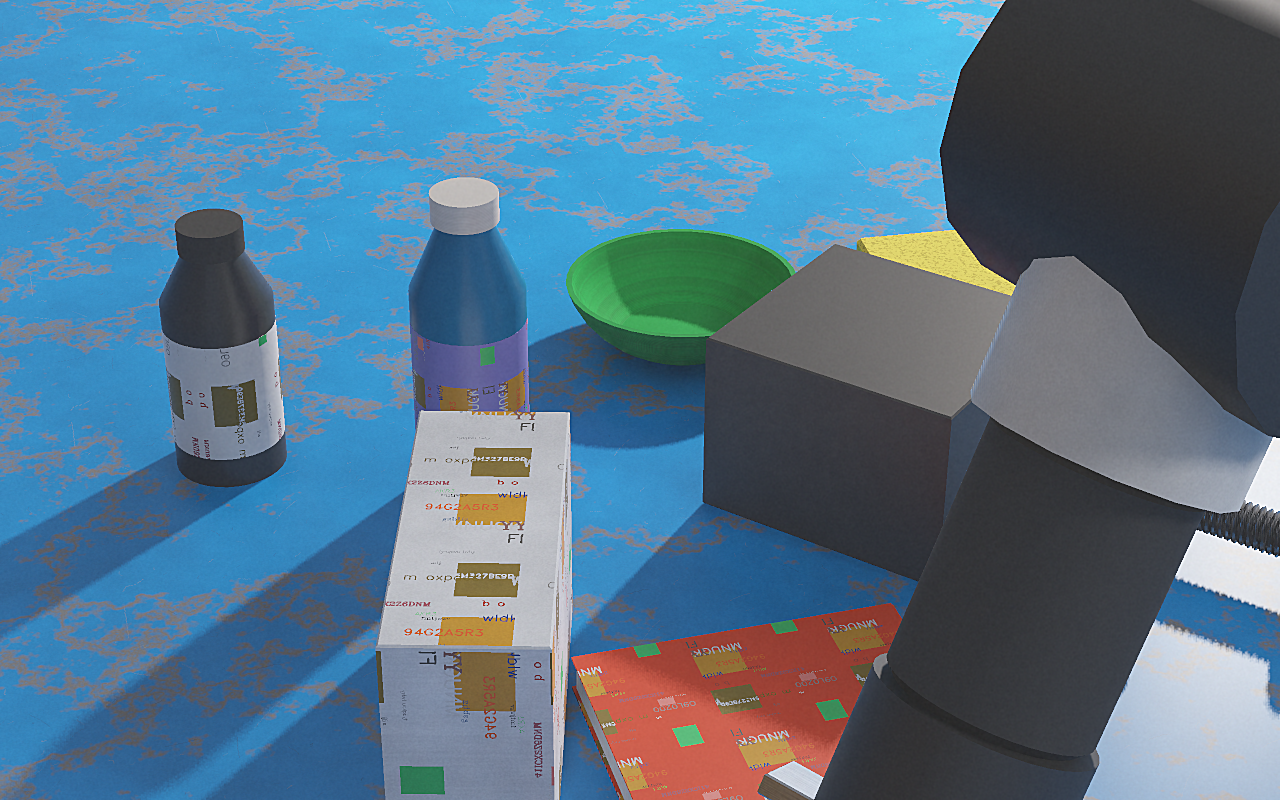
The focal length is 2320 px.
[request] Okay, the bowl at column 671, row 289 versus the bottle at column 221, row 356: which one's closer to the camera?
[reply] the bottle
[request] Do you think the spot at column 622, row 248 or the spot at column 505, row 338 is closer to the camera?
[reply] the spot at column 505, row 338
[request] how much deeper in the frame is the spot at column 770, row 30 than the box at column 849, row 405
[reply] 22.7 inches
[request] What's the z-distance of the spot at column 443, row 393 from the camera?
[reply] 40.2 inches
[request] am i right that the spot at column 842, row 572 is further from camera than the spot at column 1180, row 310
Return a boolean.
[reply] true
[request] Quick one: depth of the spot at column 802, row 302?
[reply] 41.3 inches
